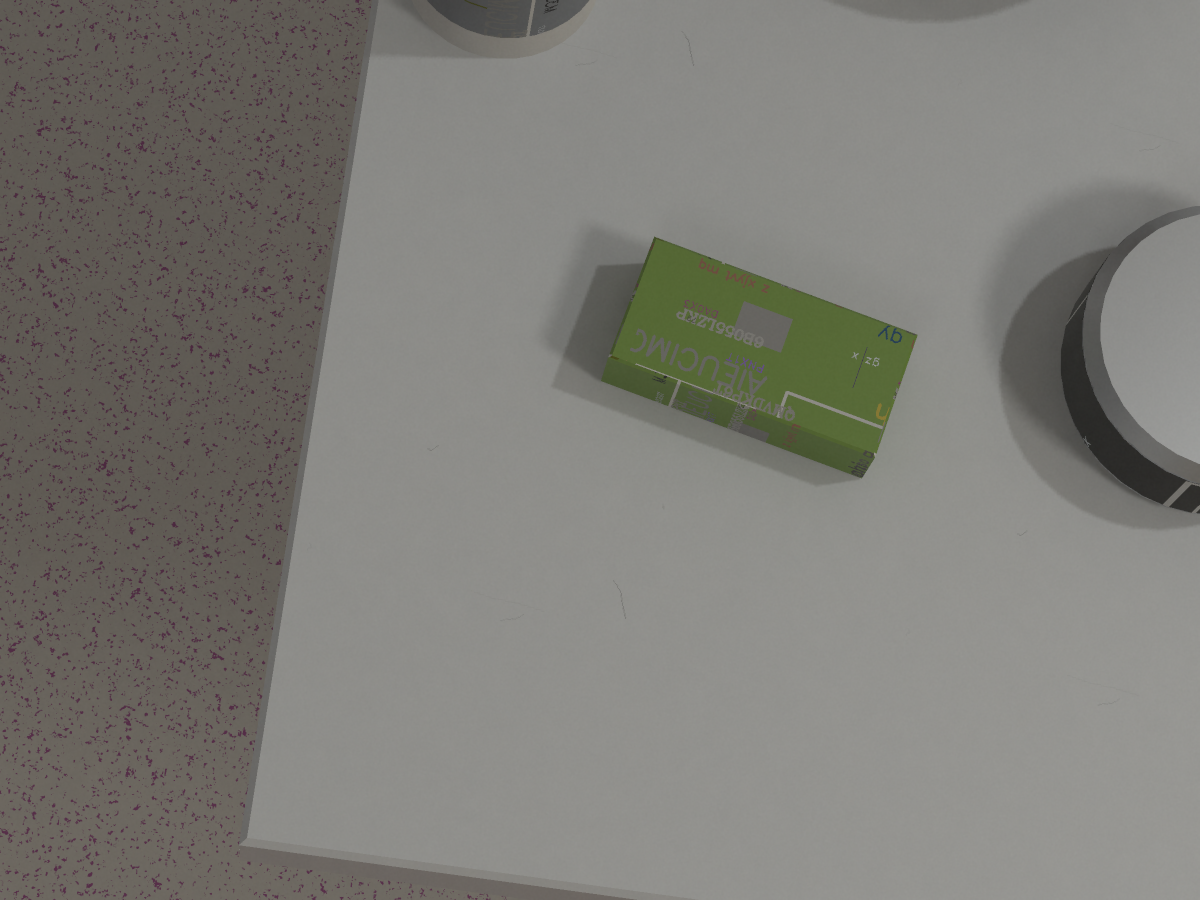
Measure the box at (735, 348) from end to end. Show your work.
Real span ≈ 7.9 cm
Opposite edges: (627, 308), (892, 407)
Span in the image = sqrt((892 - 627)^2 + (407 - 308)^2) = 283 px
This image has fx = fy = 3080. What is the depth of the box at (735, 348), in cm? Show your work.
Distance = focal length * real span / span in the image = 3080 * 7.9 / 283 = 86.0 cm
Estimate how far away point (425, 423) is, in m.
0.875
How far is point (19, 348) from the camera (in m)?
1.823
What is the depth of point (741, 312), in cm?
86.9
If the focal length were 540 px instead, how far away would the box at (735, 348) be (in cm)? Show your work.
Distance = focal length * real span / span in the image = 540 * 7.9 / 283 = 15.1 cm
